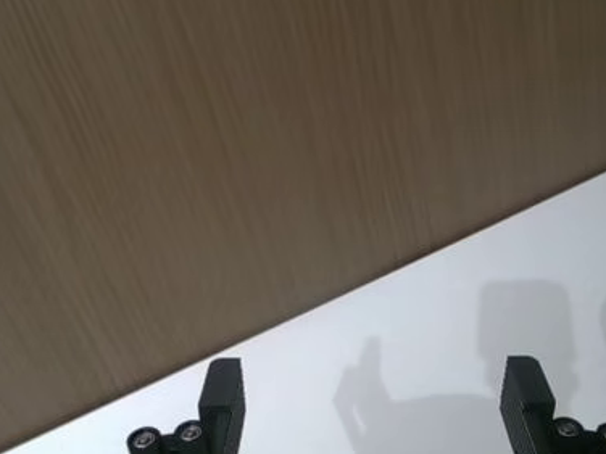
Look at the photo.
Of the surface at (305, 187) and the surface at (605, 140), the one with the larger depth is the surface at (605, 140).
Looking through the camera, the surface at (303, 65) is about 36.3 cm away.
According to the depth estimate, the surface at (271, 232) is 39.5 cm from the camera.
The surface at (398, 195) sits 42.2 cm from the camera.
